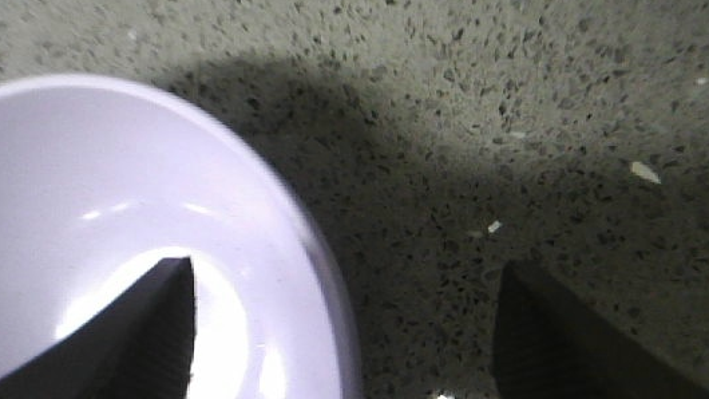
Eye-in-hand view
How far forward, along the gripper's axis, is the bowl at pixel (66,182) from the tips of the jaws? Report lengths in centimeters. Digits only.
5.7
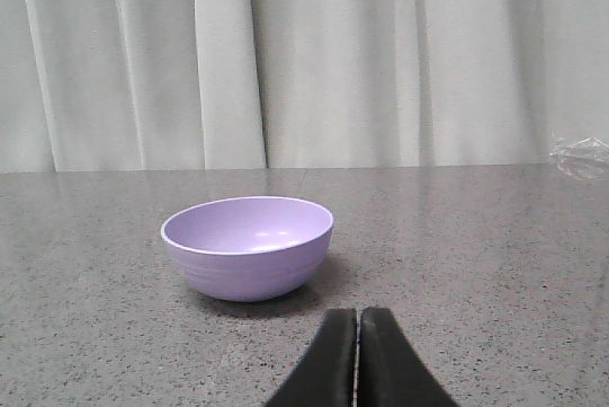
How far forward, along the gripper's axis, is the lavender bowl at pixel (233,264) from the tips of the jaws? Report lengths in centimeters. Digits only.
24.5
